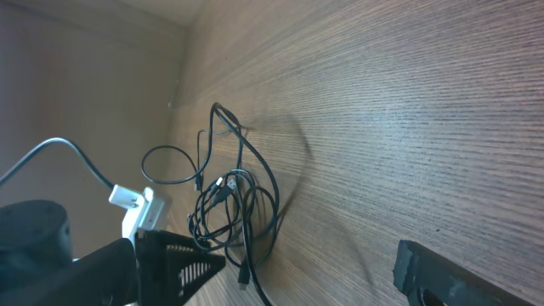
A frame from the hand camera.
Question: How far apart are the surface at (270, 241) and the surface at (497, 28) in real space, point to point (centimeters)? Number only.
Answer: 24.2

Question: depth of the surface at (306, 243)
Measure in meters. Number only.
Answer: 0.237

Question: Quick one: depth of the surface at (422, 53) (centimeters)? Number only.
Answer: 16.9

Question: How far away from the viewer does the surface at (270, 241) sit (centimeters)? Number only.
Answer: 28.4

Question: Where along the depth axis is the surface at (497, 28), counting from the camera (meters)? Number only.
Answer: 0.136

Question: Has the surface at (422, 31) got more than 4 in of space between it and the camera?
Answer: Yes.

